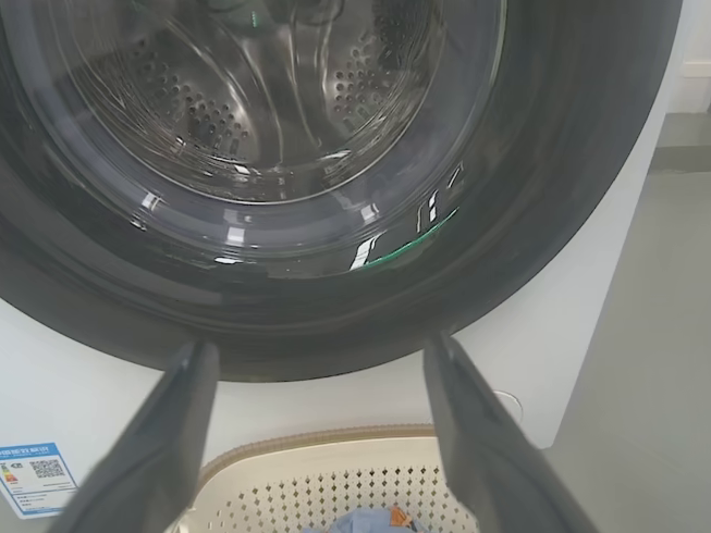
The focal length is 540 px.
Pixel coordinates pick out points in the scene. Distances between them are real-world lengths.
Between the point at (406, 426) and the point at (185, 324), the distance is 21.5cm.
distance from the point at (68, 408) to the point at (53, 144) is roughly 22.6cm
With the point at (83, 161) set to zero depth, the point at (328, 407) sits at 14.9cm.
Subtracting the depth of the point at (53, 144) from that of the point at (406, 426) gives 15.1cm.
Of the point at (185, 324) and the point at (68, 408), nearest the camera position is the point at (185, 324).
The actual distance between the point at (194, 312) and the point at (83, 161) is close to 12.2cm.
